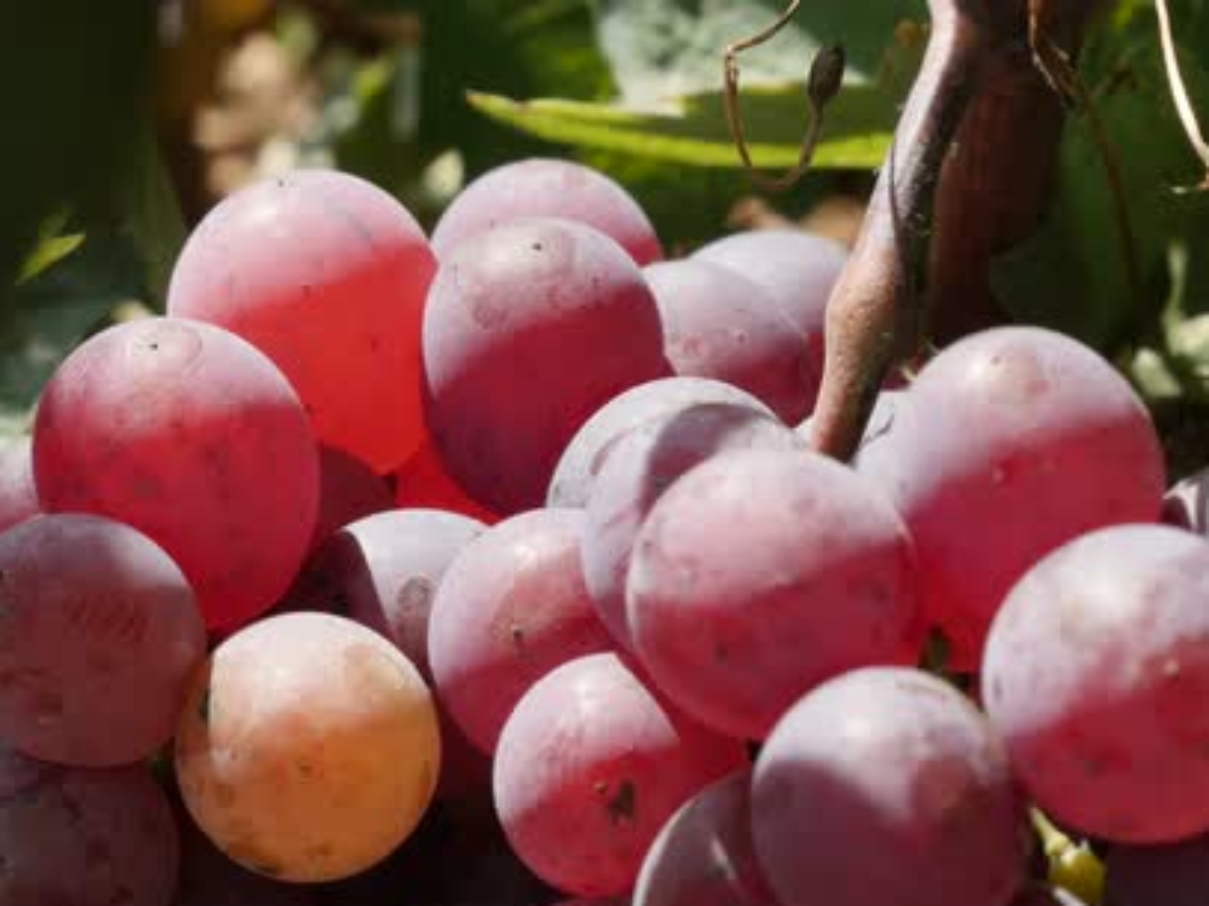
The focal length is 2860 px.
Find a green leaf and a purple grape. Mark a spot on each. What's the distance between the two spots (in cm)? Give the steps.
Green leaf: at (708, 126), depth ≈ 25.5 cm
Purple grape: at (1145, 684), depth ≈ 16.7 cm
Gap across the image ≈ 4.8 cm
Depth gap = 25.5 − 16.7 = 8.8 cm
Total distance = √(gap across the image² + depth gap²) = √(4.8² + 8.8²) = 10.0 cm
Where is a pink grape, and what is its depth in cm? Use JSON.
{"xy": [1011, 464], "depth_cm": 18.0}
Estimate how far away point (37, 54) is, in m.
0.095
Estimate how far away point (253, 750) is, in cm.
19.6
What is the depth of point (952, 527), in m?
0.182
